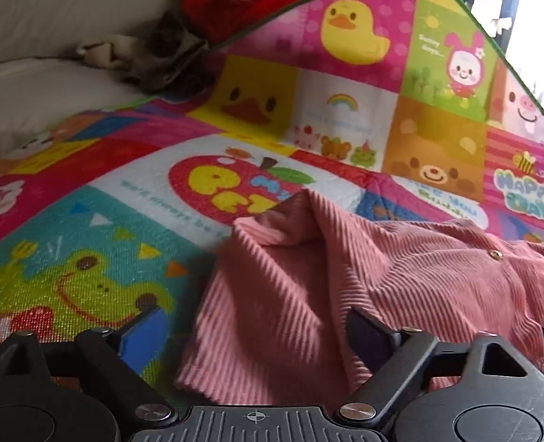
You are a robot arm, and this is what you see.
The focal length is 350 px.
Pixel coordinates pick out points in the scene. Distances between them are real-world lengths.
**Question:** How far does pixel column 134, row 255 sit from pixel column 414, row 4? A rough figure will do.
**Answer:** roughly 62 cm

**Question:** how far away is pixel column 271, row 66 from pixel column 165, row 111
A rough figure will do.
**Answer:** roughly 23 cm

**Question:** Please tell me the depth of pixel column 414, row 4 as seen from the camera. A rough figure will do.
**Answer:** roughly 50 cm

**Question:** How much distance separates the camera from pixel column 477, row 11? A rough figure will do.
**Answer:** roughly 208 cm

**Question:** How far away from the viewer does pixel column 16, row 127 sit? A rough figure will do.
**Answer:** roughly 52 cm

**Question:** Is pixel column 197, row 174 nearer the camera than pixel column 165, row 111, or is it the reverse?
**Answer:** pixel column 197, row 174

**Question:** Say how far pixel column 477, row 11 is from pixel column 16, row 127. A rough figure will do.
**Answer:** roughly 310 cm

